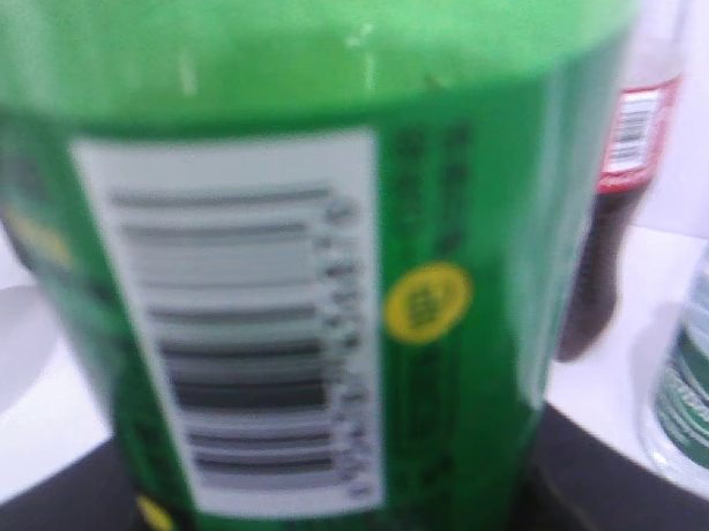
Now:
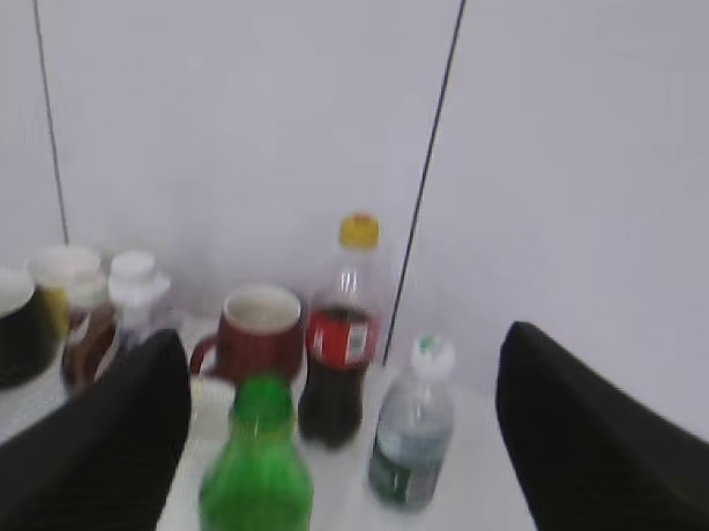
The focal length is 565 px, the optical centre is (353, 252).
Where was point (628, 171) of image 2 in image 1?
out of view
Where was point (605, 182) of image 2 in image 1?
out of view
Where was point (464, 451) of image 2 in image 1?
out of view
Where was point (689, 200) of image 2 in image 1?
out of view
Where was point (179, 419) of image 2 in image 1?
on the gripper
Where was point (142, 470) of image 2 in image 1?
on the gripper
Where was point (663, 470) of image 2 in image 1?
on the gripper
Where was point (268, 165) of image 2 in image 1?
out of view
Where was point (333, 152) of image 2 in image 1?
out of view
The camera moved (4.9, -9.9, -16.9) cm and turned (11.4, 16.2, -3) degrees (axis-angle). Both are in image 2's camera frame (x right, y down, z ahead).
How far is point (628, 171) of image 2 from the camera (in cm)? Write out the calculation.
In image 1: out of view, so can't triangulate
Depth by eye: about 51.6 cm
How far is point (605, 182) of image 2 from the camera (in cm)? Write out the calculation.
In image 1: out of view, so can't triangulate
Depth by eye: about 52.6 cm
